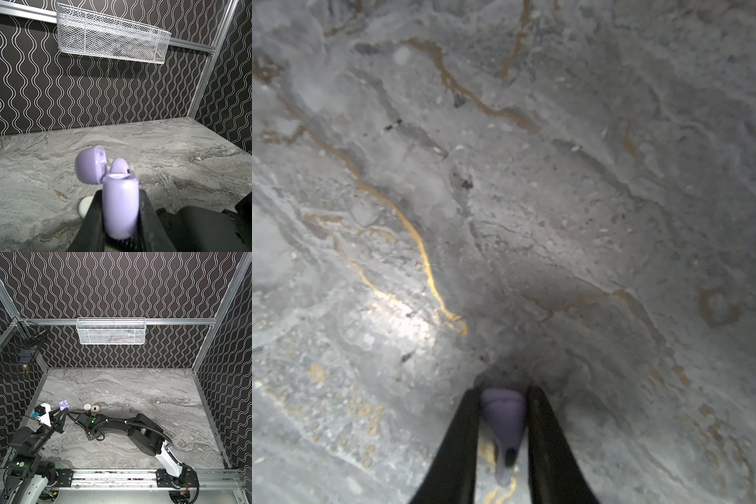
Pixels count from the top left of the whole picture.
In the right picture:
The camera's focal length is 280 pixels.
distance from fingertips to the loose earbud at (x=504, y=419)	0.006 meters
